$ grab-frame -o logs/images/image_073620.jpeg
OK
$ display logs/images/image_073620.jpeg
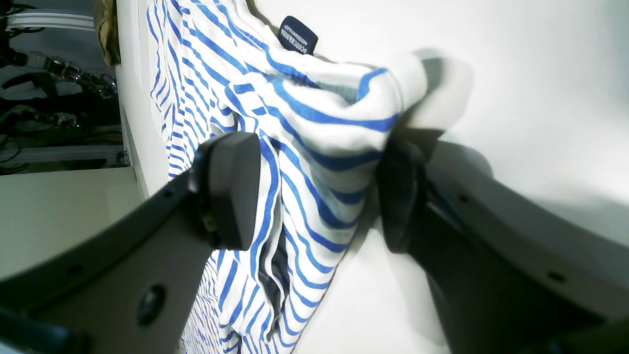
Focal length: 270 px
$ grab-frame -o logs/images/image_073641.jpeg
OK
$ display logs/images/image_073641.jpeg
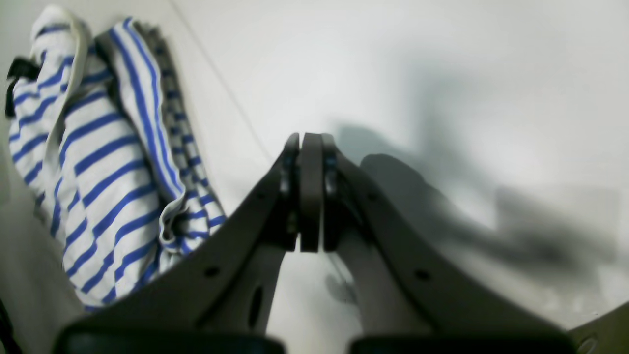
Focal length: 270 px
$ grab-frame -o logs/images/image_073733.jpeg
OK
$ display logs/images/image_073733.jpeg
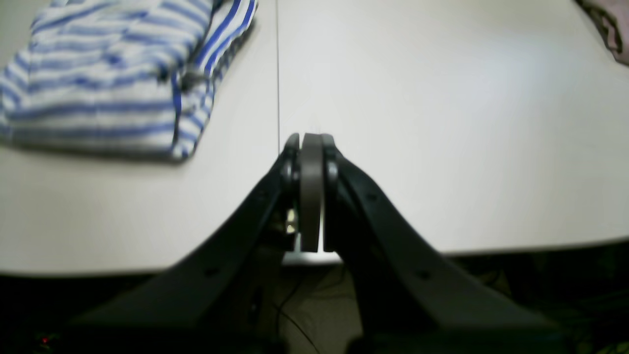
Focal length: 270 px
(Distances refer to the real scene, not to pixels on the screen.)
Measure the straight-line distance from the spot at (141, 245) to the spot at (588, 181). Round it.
37cm
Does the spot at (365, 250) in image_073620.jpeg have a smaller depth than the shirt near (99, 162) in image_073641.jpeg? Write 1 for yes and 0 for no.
1
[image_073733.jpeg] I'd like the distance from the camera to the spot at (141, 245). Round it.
18cm
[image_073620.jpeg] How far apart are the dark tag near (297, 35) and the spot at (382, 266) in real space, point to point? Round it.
11cm
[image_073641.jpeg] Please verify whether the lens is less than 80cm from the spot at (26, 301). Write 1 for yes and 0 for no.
1
